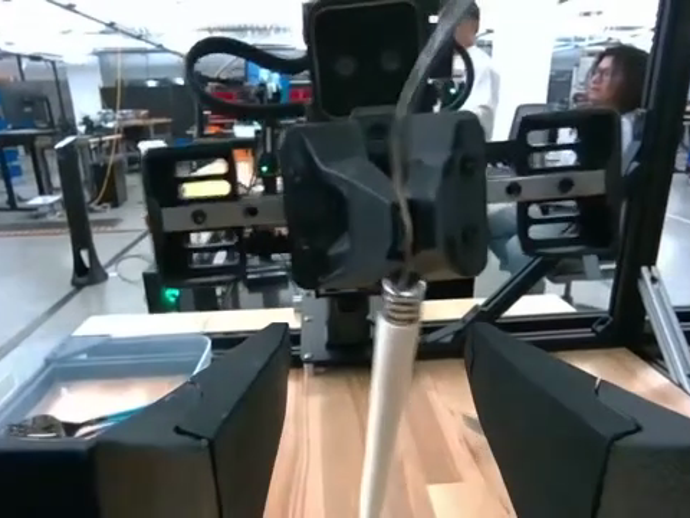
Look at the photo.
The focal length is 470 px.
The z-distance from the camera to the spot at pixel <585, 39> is 3.85 meters.
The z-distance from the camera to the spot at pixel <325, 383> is 0.55 meters.
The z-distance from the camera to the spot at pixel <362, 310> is 0.58 meters.
